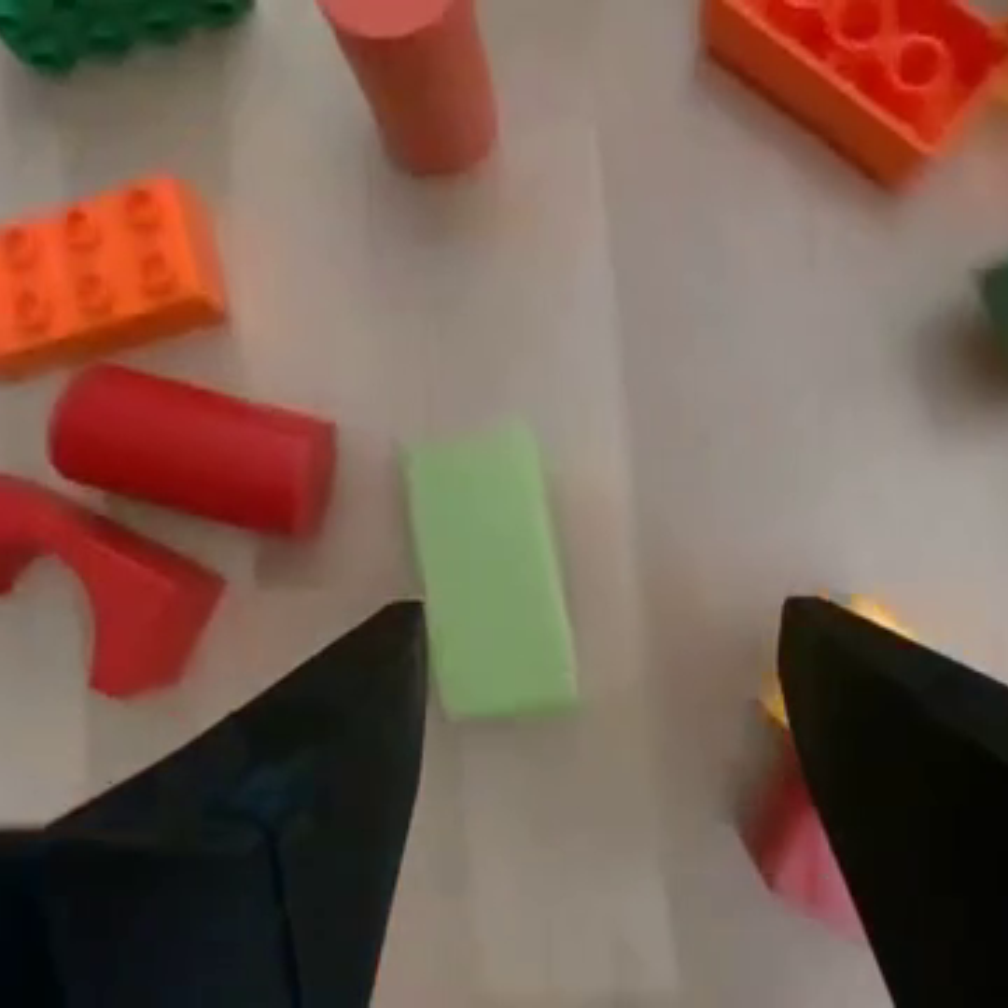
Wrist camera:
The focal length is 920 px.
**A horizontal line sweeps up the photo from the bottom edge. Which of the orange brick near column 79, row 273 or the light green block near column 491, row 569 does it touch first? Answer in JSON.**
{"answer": "the light green block"}

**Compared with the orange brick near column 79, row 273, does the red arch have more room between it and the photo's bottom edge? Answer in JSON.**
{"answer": "no"}

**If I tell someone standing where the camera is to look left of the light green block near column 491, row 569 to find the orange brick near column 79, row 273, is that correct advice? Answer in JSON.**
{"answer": "yes"}

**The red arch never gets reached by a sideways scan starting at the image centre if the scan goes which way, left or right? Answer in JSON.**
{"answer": "right"}

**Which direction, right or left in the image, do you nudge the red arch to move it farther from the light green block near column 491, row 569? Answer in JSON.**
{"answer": "left"}

